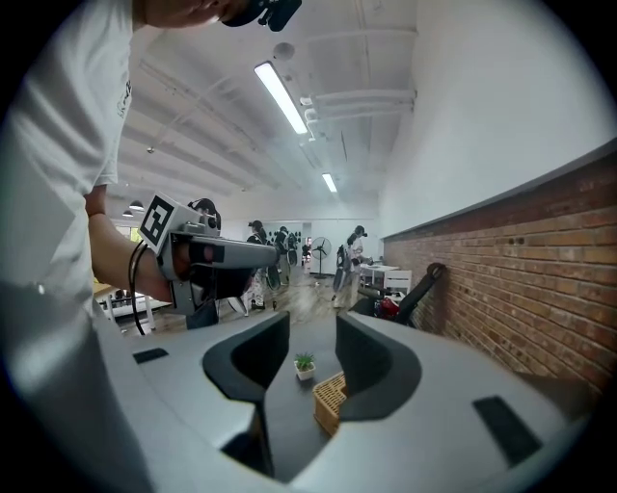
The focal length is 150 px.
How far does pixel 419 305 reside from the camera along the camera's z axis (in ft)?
5.12

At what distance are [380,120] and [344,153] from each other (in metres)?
1.25

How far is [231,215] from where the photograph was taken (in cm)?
600.8

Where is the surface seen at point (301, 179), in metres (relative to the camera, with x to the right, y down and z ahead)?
(-0.431, -2.352, 5.103)

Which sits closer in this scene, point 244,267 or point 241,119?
point 244,267

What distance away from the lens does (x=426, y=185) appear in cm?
121.8

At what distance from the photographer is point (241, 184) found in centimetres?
515.2

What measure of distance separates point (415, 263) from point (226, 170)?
19.239 ft

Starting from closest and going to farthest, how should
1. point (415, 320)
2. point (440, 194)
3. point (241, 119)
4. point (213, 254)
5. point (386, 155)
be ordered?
point (213, 254), point (440, 194), point (415, 320), point (241, 119), point (386, 155)

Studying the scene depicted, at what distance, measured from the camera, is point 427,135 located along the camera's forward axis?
0.99 m

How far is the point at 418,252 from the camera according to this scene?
1757mm

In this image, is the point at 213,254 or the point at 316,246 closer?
the point at 213,254

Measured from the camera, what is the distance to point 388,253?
376.0 cm

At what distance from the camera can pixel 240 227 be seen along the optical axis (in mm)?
5689

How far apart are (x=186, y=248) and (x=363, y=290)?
1.43 metres

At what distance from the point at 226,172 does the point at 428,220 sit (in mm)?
5799

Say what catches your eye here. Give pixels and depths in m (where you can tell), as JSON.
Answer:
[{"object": "plant", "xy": [305, 366], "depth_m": 0.355}, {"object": "wicker box", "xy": [330, 403]}]

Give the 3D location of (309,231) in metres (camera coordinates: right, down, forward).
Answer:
(-0.112, -0.435, 5.421)
